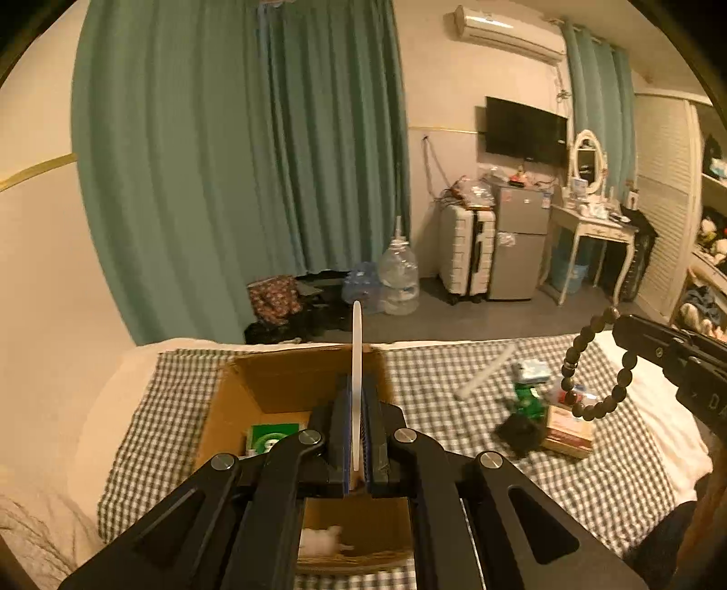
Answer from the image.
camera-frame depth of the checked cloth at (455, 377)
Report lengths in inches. 18.9 inches.
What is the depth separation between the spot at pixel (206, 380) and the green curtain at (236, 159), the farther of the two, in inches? It's 28.0 inches deeper.
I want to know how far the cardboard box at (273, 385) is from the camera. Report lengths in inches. Roughly 15.7 inches.
